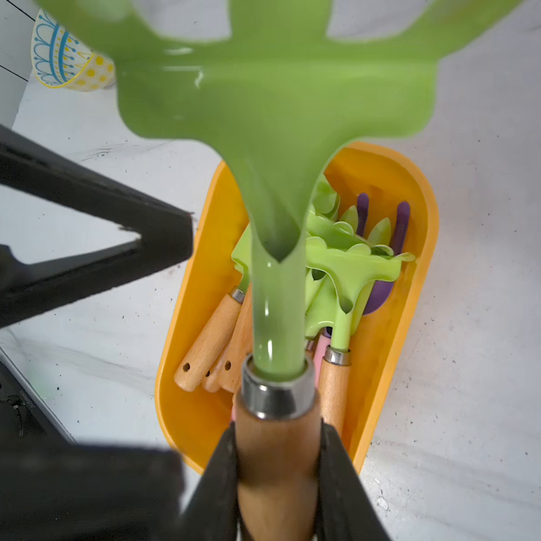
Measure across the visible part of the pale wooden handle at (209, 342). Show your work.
True size ≈ 7.7 cm
Opposite edges: (181, 387), (236, 302)
Size in the image = √((236 - 181)² + (387 - 302)²) = 101 px
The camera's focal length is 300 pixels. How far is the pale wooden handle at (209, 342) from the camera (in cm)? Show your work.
Distance from the camera = focal length × true size / size in the image = 300 × 7.7 / 101 = 22.9 cm
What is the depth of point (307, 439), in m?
0.074
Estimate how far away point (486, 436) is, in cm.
21.5
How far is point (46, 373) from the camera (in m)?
0.392
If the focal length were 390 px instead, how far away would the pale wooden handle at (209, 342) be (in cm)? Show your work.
Distance from the camera = focal length × true size / size in the image = 390 × 7.7 / 101 = 29.7 cm
